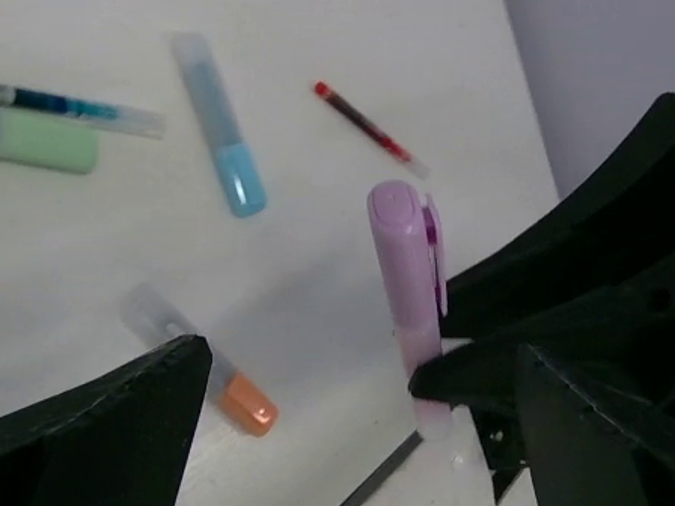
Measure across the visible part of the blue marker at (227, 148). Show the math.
Actual size: about 12.2 cm
Edges: (185, 33), (252, 214)
Size in the image = sqrt((252 - 185)^2 + (214 - 33)^2) = 193 px
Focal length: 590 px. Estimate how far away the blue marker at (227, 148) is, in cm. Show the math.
Depth = focal length * actual size / size in the image = 590 * 12.2 / 193 = 37.3 cm
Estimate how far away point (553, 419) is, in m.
0.115
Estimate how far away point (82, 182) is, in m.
0.315
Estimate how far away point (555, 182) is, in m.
0.820
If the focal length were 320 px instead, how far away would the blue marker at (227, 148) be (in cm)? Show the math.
Depth = focal length * actual size / size in the image = 320 * 12.2 / 193 = 20.2 cm
